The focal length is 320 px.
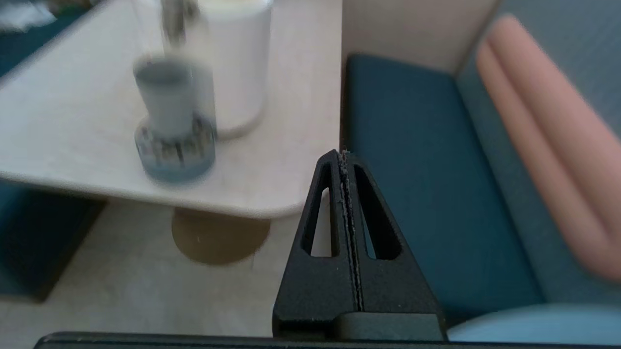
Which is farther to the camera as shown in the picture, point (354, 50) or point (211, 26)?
point (354, 50)

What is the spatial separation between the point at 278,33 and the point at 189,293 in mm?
881

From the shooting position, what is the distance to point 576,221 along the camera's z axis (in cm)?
71.8

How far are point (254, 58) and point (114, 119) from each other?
0.287 meters

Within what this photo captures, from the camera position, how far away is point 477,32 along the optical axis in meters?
1.328

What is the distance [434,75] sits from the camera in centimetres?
142.8

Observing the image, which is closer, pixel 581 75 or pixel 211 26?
pixel 211 26

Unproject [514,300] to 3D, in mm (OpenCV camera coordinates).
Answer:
(515, 320, 792)

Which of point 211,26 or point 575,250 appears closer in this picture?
point 211,26

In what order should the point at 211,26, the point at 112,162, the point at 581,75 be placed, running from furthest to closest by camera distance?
the point at 581,75
the point at 112,162
the point at 211,26

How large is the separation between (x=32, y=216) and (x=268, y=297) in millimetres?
724

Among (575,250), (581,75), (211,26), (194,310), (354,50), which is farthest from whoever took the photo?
(354,50)

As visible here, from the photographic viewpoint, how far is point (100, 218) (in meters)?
1.184

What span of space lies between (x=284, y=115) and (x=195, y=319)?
770 millimetres

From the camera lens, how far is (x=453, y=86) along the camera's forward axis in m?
1.396

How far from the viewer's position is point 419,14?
1.300m

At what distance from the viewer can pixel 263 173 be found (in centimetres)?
54.8

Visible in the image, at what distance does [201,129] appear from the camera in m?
0.527

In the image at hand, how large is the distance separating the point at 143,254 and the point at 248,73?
908mm

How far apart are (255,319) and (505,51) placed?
122.8cm

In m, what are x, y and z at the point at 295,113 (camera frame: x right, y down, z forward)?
(-0.033, -0.129, 0.665)

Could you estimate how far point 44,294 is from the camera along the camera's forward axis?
0.961m

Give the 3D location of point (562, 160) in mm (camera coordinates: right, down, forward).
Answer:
(630, -35, 784)
